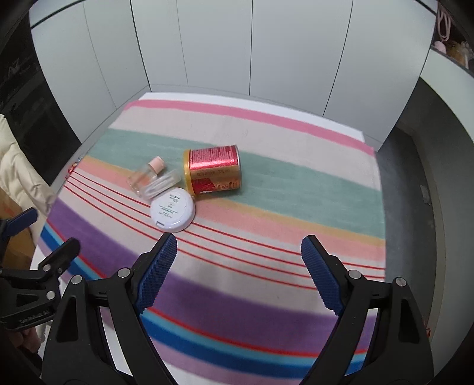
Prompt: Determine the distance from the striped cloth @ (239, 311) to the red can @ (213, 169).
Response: Roughly 15.6 cm

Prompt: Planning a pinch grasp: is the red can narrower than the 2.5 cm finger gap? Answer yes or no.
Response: No

